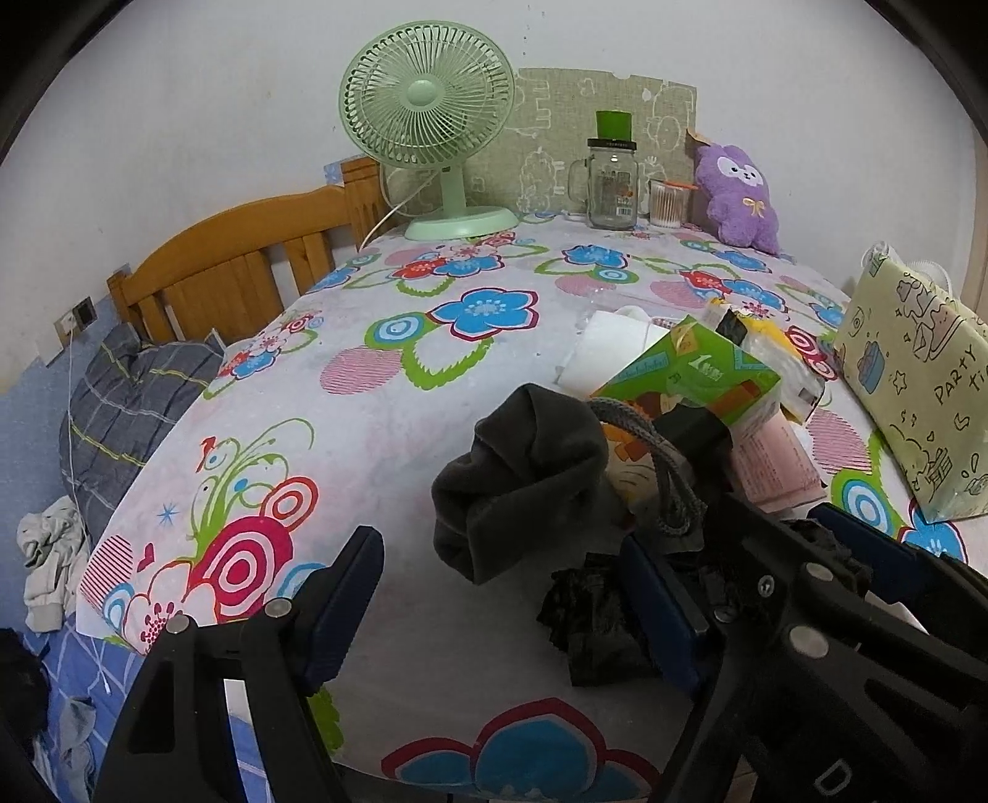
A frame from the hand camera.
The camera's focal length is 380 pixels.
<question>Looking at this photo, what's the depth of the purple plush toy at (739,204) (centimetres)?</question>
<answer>41.6 centimetres</answer>
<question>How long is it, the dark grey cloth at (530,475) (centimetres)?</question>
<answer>5.6 centimetres</answer>
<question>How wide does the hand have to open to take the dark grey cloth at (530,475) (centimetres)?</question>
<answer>3.3 centimetres</answer>
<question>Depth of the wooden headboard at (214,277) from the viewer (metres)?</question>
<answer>0.639 metres</answer>
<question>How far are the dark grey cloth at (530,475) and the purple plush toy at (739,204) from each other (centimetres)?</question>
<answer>60.1 centimetres</answer>
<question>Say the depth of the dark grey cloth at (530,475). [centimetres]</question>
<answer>9.3 centimetres</answer>
